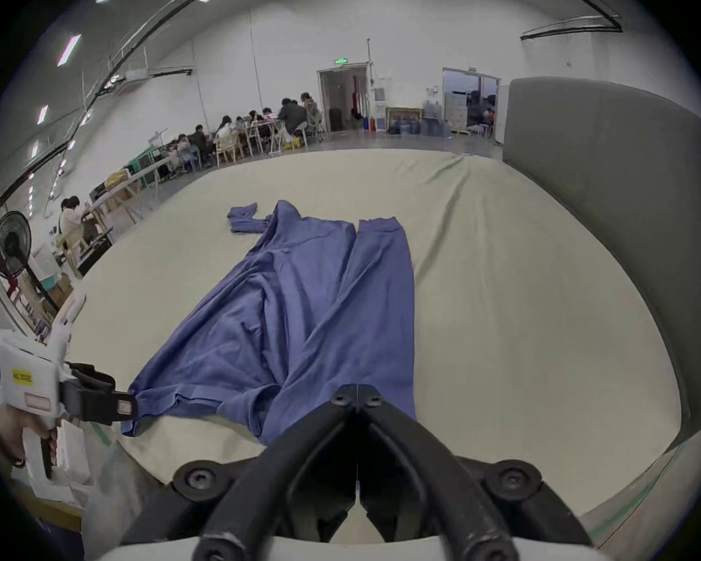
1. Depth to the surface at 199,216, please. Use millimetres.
668 mm
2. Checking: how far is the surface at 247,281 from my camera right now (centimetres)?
35.3 cm
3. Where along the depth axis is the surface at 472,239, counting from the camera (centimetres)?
41.0 cm
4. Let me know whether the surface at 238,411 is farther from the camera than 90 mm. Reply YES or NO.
YES
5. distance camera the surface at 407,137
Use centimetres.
484.1 cm
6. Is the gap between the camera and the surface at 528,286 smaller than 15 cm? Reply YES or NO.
NO
